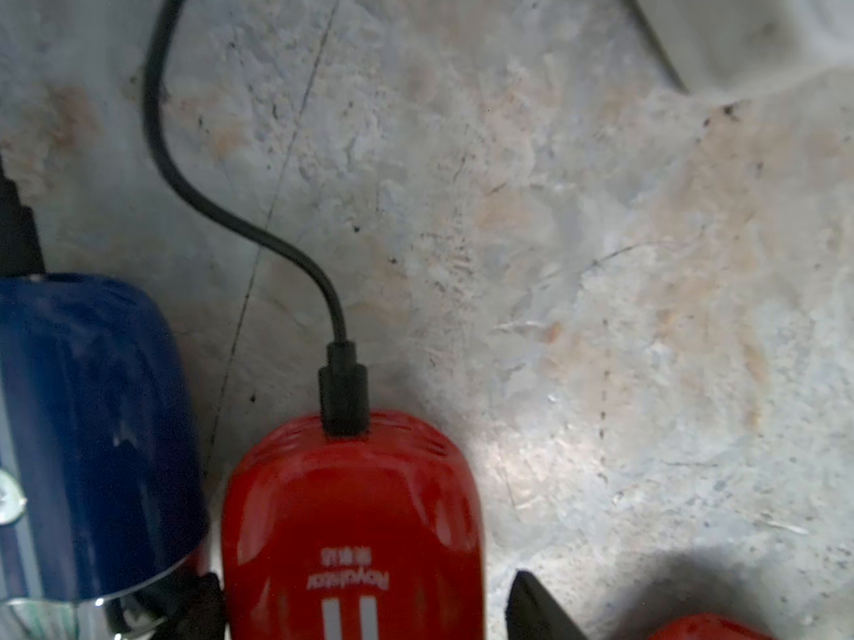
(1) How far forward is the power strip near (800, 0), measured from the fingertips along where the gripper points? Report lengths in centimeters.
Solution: Approx. 1.6 centimeters.
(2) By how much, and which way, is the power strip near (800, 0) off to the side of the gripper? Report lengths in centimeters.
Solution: 6.4 centimeters to the right, more or less.
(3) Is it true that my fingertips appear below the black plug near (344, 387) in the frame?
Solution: Yes.
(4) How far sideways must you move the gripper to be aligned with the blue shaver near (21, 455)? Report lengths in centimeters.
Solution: Something like 6.0 centimeters to the left.
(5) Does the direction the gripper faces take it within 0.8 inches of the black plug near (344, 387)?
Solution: no
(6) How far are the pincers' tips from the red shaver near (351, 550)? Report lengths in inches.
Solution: It measures 0.9 inches.
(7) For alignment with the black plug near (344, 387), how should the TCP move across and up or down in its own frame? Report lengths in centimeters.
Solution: The gripper should go 0.5 centimeters to the left and 4.0 centimeters up.
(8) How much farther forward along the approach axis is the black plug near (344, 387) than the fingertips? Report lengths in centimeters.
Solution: About 1.2 centimeters, forward only.
